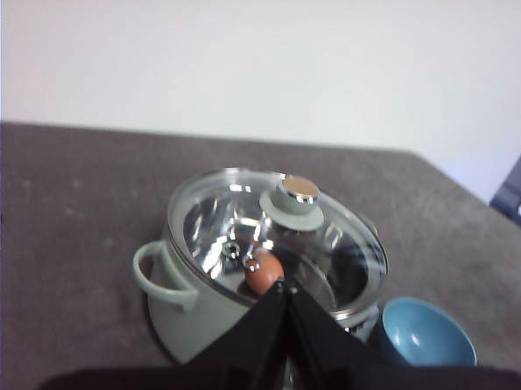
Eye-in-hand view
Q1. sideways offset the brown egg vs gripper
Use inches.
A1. left 1.0

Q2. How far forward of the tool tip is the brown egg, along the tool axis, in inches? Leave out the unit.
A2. 11.2

